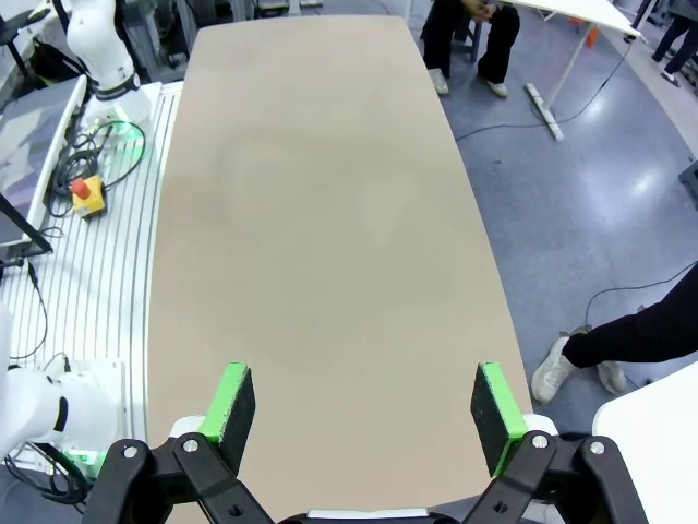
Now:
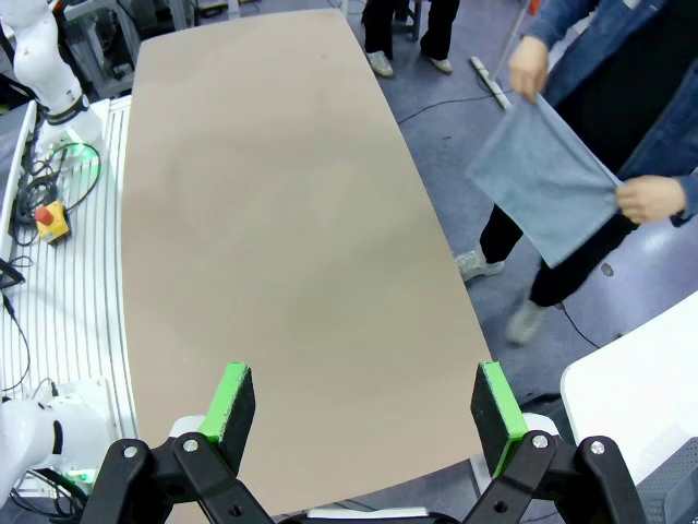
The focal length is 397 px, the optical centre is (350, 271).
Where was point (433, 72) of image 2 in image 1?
[488, 95]
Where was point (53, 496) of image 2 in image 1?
[50, 472]
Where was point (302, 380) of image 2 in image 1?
[328, 390]
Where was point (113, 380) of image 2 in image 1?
[130, 364]
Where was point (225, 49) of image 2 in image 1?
[284, 45]
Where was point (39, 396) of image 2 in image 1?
[50, 370]
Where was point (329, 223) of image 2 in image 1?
[375, 230]
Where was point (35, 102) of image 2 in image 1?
[85, 76]
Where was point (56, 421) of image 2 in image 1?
[62, 398]
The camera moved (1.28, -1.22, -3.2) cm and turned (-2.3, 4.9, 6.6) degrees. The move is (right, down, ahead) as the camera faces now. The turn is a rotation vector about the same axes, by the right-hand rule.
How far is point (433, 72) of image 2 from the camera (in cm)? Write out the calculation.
Match in image 1: (488, 95)
Lens distortion: too large to triangulate
Estimated depth ≈ 222.7 cm
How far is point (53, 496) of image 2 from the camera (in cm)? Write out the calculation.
Match in image 1: (50, 472)
Lens distortion: too large to triangulate
Estimated depth ≈ 55.2 cm
